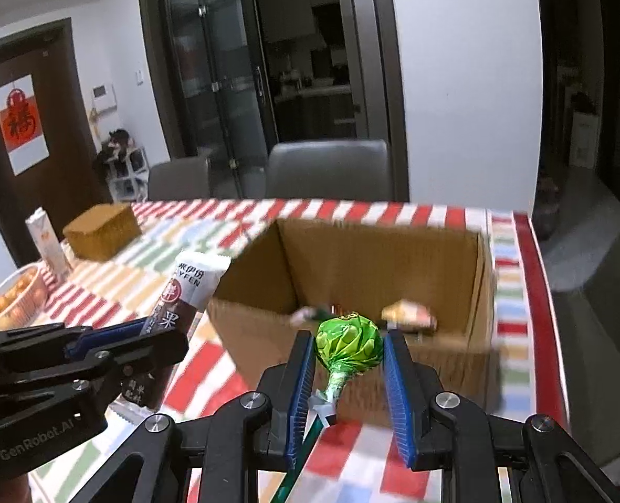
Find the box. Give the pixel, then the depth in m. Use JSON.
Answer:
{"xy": [464, 357], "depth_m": 0.176}

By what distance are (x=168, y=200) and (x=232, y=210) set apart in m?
0.38

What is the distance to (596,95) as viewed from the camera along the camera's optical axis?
1.97 meters

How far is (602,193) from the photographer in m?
1.95

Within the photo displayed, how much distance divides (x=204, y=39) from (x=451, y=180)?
5.293 ft

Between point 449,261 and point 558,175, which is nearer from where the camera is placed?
point 449,261

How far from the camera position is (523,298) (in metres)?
0.38

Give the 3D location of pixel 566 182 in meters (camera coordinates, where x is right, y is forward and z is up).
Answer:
(2.278, 2.194, 0.634)

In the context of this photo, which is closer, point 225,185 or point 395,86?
point 395,86

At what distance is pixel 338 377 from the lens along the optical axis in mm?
110

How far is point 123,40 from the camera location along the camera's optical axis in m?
1.65

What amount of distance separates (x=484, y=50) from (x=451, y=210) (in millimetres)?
861

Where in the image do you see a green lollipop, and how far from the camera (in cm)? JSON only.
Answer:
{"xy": [348, 346], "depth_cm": 11.2}

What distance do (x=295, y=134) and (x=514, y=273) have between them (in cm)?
360.2

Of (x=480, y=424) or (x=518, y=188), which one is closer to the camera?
(x=480, y=424)

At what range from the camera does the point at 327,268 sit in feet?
1.25

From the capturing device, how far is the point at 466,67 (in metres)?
1.02

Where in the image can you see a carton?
[45, 242]

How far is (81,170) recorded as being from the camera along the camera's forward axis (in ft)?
6.32

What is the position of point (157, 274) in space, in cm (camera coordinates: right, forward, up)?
(-32.0, 62.5, -4.6)
